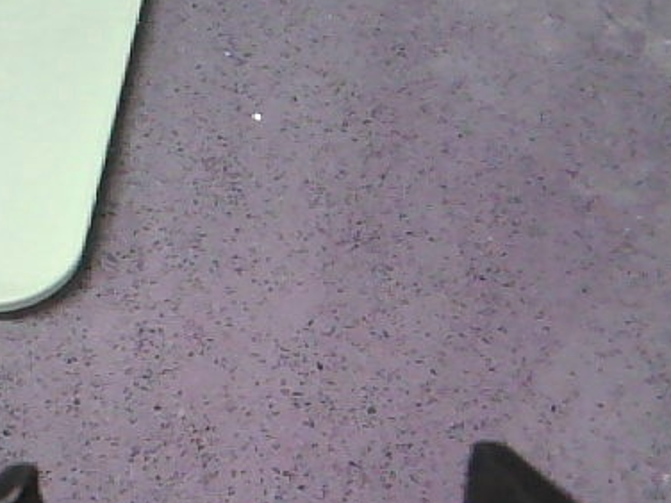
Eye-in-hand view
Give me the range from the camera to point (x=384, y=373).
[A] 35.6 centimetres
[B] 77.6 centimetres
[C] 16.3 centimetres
[A]
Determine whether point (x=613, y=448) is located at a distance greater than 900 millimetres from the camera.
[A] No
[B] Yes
[A]
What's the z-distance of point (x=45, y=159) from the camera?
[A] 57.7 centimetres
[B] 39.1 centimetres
[B]
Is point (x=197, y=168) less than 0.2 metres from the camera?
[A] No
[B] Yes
[A]
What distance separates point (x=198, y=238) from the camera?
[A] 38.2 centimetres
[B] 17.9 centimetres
[A]
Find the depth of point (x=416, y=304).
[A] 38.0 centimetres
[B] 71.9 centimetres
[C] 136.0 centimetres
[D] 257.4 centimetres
[A]
